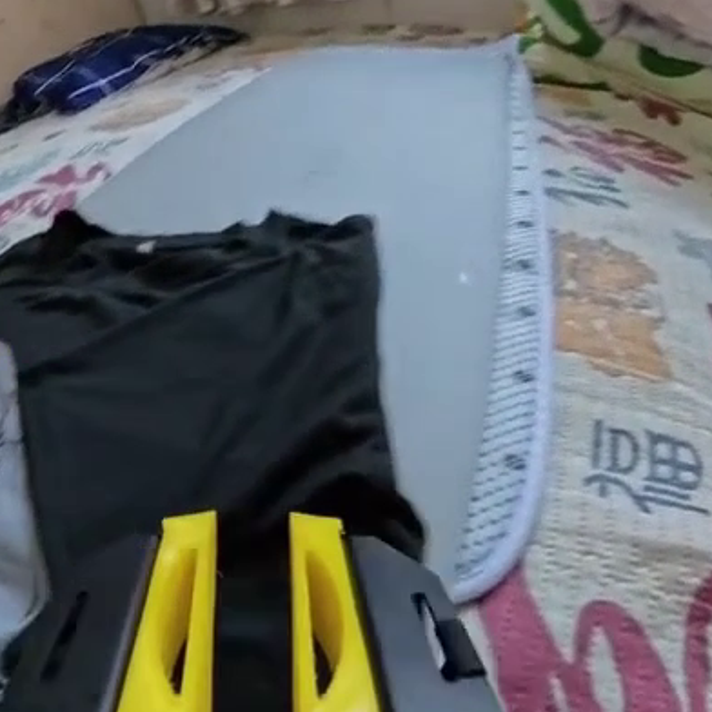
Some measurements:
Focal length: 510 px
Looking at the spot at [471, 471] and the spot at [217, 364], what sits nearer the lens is the spot at [471, 471].
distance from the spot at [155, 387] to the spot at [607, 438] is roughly 381 millimetres
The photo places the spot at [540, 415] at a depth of 414 millimetres.
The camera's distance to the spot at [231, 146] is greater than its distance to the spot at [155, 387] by 496 millimetres.
